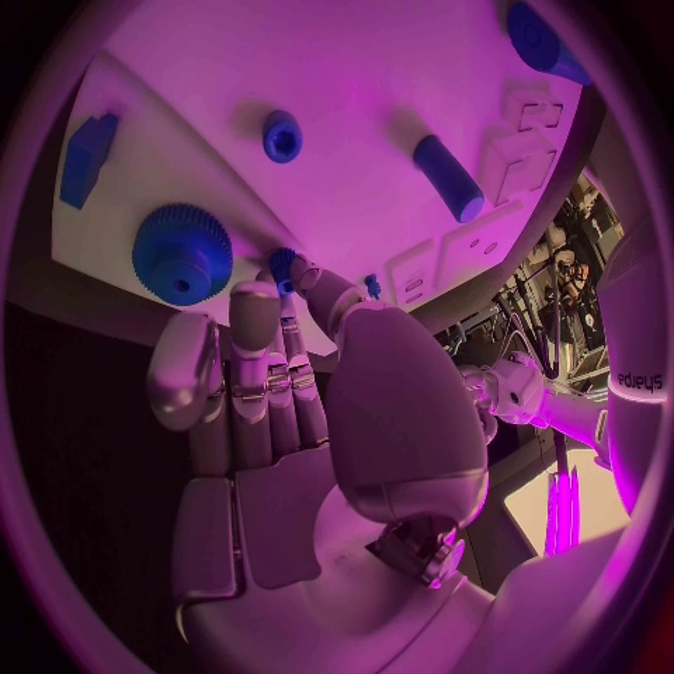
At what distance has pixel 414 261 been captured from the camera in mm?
169

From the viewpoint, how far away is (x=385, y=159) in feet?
0.246

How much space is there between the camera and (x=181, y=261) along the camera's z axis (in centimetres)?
7.2

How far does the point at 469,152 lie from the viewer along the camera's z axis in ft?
0.264

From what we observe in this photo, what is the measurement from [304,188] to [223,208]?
43mm

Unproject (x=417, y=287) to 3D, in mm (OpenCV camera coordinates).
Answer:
(107, -50, 220)

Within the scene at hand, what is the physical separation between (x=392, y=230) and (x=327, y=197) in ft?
0.224

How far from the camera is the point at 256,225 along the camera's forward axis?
0.097 metres

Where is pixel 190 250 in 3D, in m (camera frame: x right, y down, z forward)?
(-0.071, -0.035, 0.076)

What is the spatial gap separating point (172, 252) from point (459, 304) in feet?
1.676

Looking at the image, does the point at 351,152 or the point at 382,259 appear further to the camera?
the point at 382,259

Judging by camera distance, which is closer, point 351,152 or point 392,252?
point 351,152

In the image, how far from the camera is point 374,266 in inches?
6.70

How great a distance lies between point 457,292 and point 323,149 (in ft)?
1.179

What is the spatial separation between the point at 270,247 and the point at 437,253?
0.551 feet

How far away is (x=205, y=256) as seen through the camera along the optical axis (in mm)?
85

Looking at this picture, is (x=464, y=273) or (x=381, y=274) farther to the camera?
(x=464, y=273)

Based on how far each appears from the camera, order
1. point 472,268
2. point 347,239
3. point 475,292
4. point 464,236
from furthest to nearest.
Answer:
point 475,292 > point 472,268 > point 464,236 > point 347,239

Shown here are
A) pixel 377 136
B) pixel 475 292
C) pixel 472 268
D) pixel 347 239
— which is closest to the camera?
pixel 377 136

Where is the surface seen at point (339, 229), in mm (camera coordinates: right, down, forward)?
(5, -55, 113)

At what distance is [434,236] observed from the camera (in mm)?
157

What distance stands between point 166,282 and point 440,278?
279 mm

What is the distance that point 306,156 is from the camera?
0.065 m
